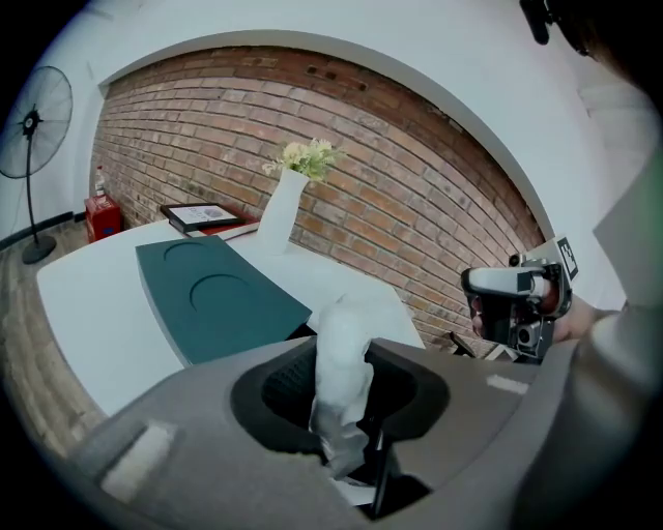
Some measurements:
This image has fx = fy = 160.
Operator: For this image, determine the depth of the point at <467, 286>. Answer in a sentence.
Robot: It's roughly 13.0 cm from the lens.
Operator: Let me check the distance from the point at <474, 212> to the point at <295, 283>. Tell me briefly.
Robot: Close to 74.5 cm.
Operator: Check which of the point at <295, 283> and the point at <313, 318> is farther from the camera. Answer in a sentence.
Robot: It would be the point at <295, 283>.
Operator: Tell me the distance from the viewpoint to the point at <474, 212>. Tell me briefly.
Robot: Roughly 50.7 cm from the viewpoint.
Operator: What's the z-distance of the point at <465, 332> from the camera? Tell me briefly.
Robot: 76.4 cm or so.
Operator: Can you tell how far the point at <293, 198> is from the camera? Tell me briefly.
Robot: Close to 39.5 cm.
Operator: please estimate depth for the point at <407, 371>
Tell me briefly.
Robot: Close to 6.2 cm.
